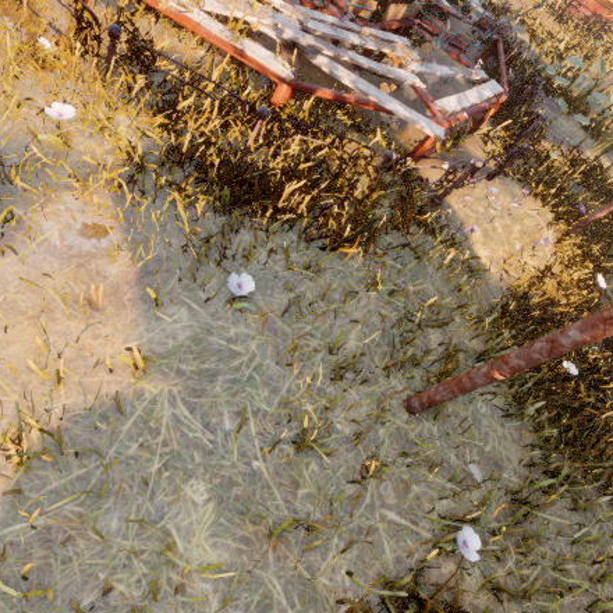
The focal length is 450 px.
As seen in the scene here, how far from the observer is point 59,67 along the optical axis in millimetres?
5093

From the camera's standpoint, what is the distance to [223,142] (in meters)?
5.68

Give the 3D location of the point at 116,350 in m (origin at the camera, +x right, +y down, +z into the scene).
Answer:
(-1.60, 0.35, 3.71)

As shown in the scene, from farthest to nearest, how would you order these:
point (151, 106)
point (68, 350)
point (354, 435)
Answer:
1. point (151, 106)
2. point (354, 435)
3. point (68, 350)

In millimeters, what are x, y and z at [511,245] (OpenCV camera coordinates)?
(3960, -1219, 8790)

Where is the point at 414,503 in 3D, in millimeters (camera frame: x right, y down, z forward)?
(896, 1634, 4038)

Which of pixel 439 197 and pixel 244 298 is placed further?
pixel 439 197

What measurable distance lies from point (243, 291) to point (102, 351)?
4.15ft

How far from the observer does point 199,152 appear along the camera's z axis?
4.90m

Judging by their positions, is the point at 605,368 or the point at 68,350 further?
the point at 605,368

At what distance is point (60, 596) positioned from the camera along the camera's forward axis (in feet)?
9.38

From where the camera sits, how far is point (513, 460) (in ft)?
15.8

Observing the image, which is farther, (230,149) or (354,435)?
(230,149)

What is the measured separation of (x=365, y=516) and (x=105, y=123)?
184 inches

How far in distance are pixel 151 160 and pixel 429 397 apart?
12.6 feet

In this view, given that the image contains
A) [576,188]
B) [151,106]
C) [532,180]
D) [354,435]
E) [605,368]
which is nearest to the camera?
[354,435]

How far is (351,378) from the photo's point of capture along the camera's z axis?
443cm

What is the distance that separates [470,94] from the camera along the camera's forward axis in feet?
28.3

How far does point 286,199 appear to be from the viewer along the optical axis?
551 centimetres

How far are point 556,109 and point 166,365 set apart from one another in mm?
14424

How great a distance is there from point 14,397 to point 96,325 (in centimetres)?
79

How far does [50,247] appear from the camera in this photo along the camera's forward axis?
12.7ft

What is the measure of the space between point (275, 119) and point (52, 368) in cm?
439
